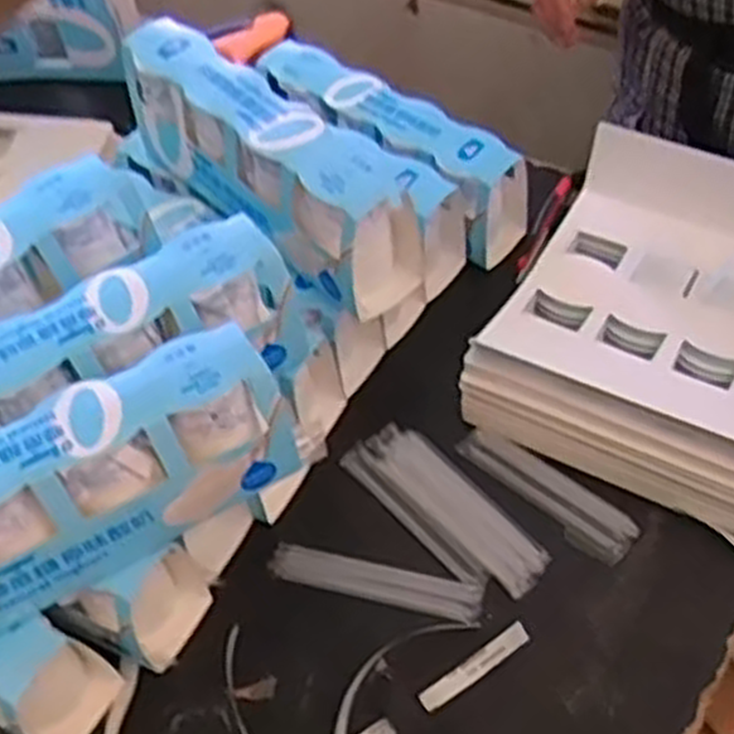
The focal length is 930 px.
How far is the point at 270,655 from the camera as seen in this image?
2.085 ft

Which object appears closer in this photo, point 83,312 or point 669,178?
point 83,312

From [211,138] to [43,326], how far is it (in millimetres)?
212

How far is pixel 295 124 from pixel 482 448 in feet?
0.887

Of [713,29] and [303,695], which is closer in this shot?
[303,695]

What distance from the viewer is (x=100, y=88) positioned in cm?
104.2

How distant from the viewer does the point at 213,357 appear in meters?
0.559

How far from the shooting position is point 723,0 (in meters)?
0.779

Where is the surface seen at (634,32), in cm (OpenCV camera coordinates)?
(25.7, -31.6, 90.0)

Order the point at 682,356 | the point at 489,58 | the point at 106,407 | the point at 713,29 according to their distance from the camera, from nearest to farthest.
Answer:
the point at 106,407 → the point at 682,356 → the point at 713,29 → the point at 489,58

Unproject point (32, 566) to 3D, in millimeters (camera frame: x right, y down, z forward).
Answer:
(-185, 114, 543)

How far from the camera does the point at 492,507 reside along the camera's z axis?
68.5 cm

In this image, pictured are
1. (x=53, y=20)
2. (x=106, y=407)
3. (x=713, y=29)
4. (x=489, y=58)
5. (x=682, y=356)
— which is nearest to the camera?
(x=106, y=407)

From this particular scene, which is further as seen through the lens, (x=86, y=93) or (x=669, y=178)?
(x=86, y=93)

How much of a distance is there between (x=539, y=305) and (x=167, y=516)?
1.170 ft

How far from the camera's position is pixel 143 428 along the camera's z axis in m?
0.538

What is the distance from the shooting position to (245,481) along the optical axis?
59.2 centimetres

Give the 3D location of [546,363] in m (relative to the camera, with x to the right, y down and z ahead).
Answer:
(0.133, -0.002, 0.681)

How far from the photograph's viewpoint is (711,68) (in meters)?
0.816

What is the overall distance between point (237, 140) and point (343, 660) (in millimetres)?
369

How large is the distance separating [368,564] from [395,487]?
64 mm

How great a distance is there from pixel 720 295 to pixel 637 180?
12.8cm

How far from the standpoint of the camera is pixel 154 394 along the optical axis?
1.788 feet
